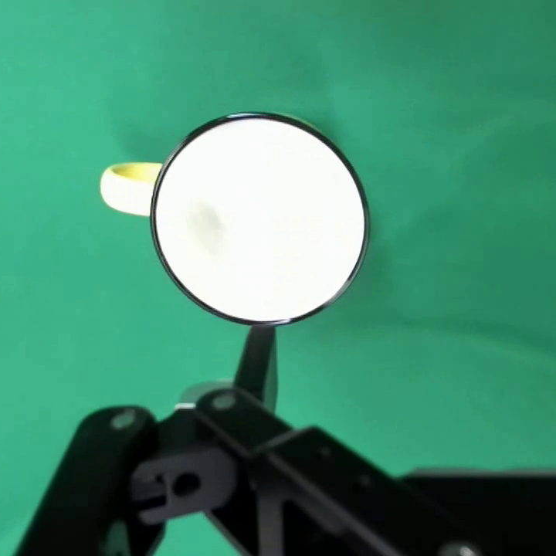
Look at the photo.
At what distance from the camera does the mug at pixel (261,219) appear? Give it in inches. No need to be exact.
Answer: The camera is 10 inches from the mug at pixel (261,219).
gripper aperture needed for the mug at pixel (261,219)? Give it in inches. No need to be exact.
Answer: Looks like 4 inches.
